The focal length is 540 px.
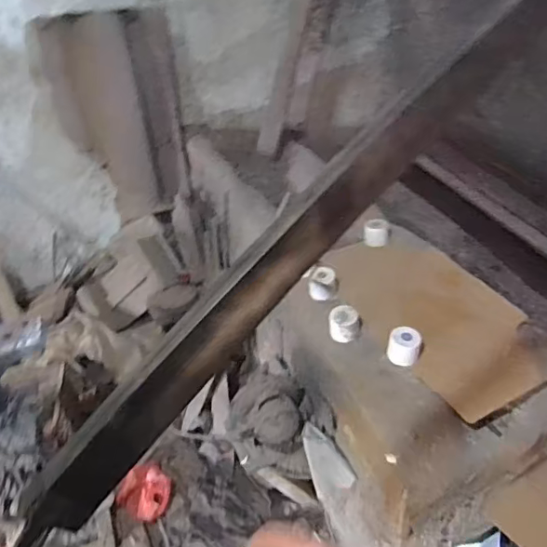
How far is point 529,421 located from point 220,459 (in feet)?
3.099

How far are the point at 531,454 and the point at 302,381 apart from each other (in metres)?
0.552

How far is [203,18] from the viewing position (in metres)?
1.886

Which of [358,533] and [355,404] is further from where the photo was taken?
[358,533]

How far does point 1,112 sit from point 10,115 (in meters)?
0.029

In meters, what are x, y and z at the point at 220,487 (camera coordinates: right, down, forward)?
(-0.157, 0.639, 1.599)

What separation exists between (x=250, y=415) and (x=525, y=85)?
126.7 cm

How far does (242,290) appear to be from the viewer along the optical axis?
40.9 centimetres

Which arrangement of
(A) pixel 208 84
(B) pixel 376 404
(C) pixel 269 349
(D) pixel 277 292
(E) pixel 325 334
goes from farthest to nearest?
(A) pixel 208 84 > (C) pixel 269 349 > (E) pixel 325 334 > (B) pixel 376 404 > (D) pixel 277 292

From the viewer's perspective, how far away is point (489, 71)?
1647 millimetres

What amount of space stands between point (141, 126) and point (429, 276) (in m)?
1.144

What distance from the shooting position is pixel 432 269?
1419 millimetres

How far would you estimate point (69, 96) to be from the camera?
1.839 meters

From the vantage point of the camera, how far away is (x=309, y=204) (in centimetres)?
41.0

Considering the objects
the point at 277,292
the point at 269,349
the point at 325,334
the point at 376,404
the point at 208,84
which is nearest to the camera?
the point at 277,292

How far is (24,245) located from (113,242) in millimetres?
340

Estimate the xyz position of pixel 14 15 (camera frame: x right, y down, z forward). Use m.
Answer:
(-0.801, -0.799, 1.659)

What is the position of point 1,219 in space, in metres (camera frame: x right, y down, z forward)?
(-0.991, -0.198, 1.953)

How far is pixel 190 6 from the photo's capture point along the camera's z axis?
1845mm

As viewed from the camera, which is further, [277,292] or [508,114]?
[508,114]

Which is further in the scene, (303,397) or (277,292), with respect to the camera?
(303,397)

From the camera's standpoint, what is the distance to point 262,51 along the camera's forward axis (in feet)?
6.789

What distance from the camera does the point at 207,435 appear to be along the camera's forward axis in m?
1.709
